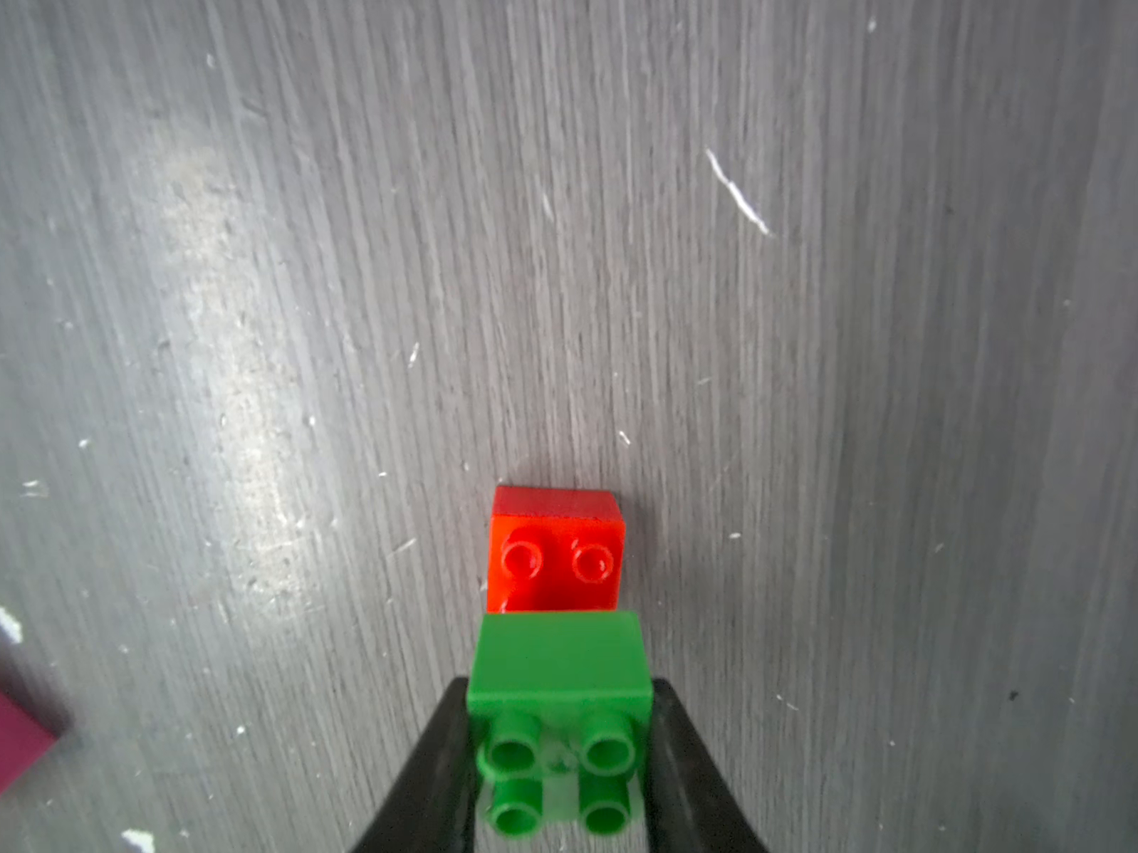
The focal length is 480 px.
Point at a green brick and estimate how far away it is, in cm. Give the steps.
Location: (562, 694)
Edges: (472, 725), (649, 723)
Size in pixels = √((649 − 472)² + (725 − 723)²) = 177 px
Actual size ≈ 2.9 cm
Depth = focal length × actual size / size in pixels = 480 × 2.9 / 177 = 7.9 cm
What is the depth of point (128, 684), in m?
0.13
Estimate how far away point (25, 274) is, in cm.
10.7
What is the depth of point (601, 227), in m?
0.11
